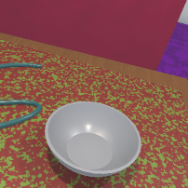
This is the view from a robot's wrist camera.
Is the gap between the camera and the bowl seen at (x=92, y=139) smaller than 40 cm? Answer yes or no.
Yes

